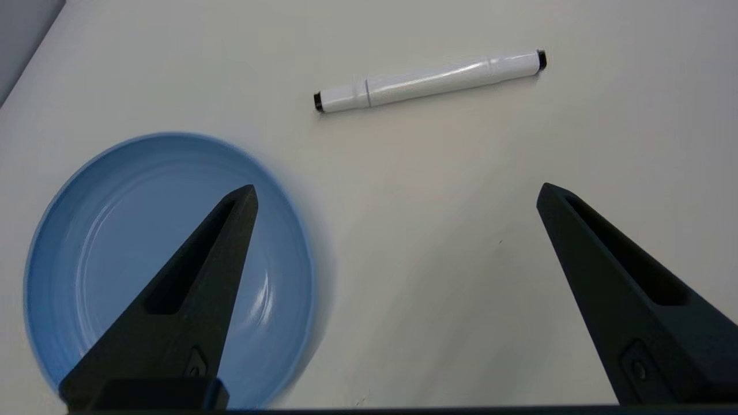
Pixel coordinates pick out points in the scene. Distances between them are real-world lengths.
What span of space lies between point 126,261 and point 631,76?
1.184 feet

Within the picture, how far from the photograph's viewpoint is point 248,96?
0.874 feet

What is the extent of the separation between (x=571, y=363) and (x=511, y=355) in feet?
0.12

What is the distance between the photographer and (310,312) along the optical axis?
22.7 centimetres

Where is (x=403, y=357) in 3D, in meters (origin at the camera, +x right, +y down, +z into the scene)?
(0.018, 0.093, 0.239)

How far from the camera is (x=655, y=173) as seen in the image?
0.23 m

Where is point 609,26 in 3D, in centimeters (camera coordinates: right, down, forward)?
(15.0, -11.9, 23.5)

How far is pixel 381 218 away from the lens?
9.73 inches

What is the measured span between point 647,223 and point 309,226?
0.21 m

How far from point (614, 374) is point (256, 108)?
254 mm

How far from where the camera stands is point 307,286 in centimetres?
23.3

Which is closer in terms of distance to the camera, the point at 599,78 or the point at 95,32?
the point at 599,78

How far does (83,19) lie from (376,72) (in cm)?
23.9

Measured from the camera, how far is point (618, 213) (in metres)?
0.23

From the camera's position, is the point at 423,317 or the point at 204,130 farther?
the point at 204,130

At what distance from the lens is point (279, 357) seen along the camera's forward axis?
0.24m

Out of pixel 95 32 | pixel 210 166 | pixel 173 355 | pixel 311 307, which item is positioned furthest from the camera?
pixel 95 32

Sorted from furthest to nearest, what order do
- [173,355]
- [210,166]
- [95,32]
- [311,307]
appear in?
1. [95,32]
2. [210,166]
3. [311,307]
4. [173,355]

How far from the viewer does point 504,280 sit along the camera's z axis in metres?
0.23

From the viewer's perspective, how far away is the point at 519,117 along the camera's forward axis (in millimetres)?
239

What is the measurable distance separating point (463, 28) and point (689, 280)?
21.0 cm

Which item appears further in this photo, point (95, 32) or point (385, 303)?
point (95, 32)

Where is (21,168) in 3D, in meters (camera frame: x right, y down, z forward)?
(-0.274, -0.035, 0.286)
